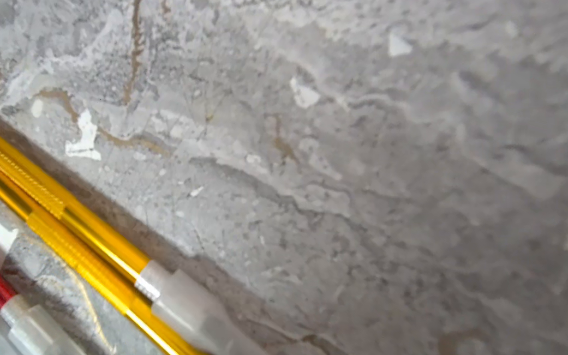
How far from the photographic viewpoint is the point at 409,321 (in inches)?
3.59

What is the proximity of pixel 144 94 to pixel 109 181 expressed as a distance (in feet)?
0.083

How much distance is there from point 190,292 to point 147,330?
1.6 cm

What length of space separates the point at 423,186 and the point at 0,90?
121 millimetres

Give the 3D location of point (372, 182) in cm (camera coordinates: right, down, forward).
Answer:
(1.8, 0.1, 9.0)

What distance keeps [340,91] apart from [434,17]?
0.82 inches

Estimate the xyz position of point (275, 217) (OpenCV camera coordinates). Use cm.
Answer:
(-0.3, 0.9, 9.3)

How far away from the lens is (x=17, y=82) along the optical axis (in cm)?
9.8

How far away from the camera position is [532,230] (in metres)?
0.087

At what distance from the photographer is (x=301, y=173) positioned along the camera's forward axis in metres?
0.091

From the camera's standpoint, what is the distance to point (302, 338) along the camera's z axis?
9.4 cm

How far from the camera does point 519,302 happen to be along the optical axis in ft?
0.291

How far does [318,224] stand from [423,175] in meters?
0.023

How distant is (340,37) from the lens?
8.8 cm

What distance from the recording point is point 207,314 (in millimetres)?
91

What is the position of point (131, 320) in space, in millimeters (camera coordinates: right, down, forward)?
(-41, 37, 91)

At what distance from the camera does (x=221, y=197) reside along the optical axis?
93mm
